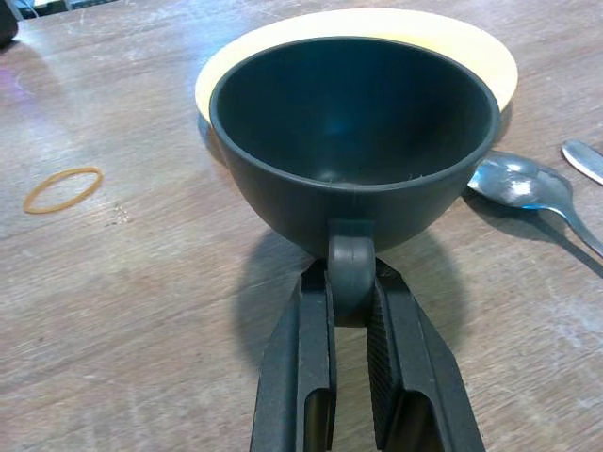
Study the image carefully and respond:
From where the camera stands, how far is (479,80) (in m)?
0.125

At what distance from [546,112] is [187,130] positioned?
242 millimetres

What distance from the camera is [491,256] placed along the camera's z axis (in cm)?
17.2

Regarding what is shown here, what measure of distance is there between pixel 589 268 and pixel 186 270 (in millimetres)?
182

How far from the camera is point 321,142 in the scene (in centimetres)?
17.1

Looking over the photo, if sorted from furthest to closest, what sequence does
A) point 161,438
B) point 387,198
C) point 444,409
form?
1. point 161,438
2. point 387,198
3. point 444,409

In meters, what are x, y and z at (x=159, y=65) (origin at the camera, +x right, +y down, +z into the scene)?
(-0.135, -0.148, 0.358)

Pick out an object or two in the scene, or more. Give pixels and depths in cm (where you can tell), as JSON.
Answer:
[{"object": "dark cup", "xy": [353, 141], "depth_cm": 16.9}, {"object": "rubber band", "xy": [62, 187]}]

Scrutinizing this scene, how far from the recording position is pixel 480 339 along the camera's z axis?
0.147 meters

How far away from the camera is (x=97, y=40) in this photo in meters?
0.414

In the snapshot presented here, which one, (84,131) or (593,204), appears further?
(84,131)

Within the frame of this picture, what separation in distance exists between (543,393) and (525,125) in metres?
0.168

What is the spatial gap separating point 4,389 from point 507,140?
0.278 metres

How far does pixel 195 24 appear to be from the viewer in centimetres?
42.8

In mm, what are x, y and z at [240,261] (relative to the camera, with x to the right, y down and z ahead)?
(-29, 19, 183)

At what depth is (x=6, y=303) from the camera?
0.584ft

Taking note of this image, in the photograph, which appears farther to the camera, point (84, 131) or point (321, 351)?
point (84, 131)

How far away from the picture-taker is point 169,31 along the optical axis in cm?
41.8
